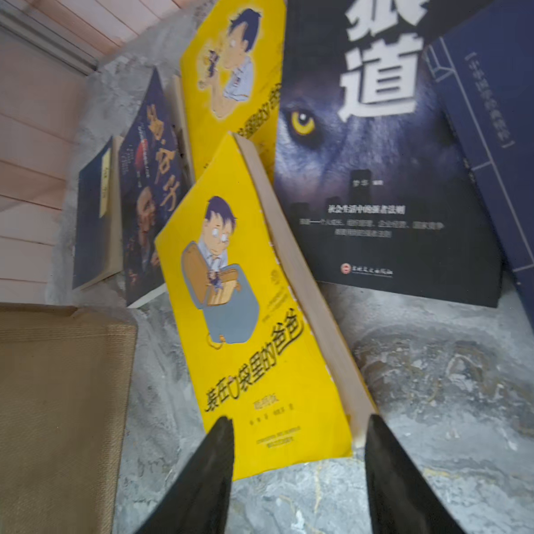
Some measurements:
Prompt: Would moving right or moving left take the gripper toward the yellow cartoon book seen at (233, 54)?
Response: left

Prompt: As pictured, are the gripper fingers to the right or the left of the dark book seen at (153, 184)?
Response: right

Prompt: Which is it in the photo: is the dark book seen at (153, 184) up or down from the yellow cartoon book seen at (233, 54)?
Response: down

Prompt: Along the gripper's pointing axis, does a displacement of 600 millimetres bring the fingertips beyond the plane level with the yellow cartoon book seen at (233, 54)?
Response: yes

